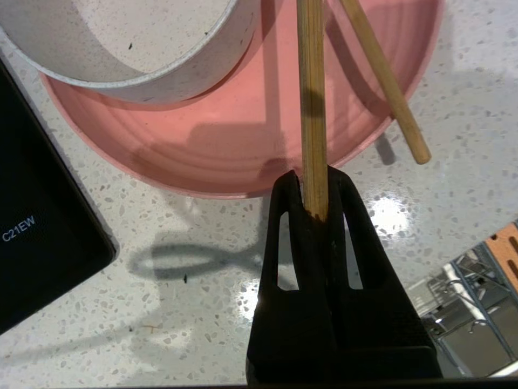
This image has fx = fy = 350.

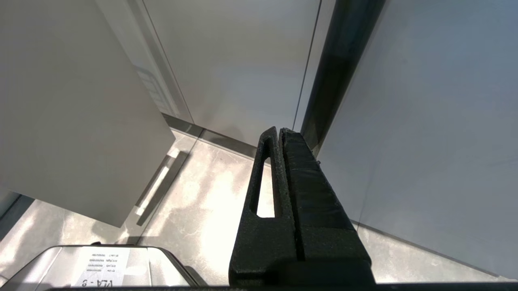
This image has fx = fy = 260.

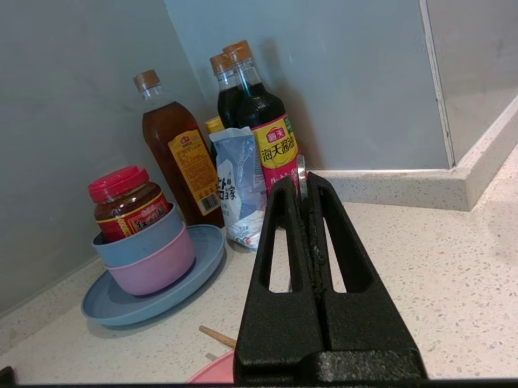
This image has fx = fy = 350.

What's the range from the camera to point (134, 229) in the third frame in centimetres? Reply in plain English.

I'd estimate 42.8cm.

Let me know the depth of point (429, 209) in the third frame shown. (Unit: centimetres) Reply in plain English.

Maybe 40.6cm.

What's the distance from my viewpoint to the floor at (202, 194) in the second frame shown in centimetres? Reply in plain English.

81.2cm.

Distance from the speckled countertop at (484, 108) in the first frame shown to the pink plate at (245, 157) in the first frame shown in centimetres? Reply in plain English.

It's about 13.9cm.

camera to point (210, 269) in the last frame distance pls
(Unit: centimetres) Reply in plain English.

It's about 43.6cm away.

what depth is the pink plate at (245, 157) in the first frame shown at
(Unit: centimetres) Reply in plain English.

Looks like 19.8cm.

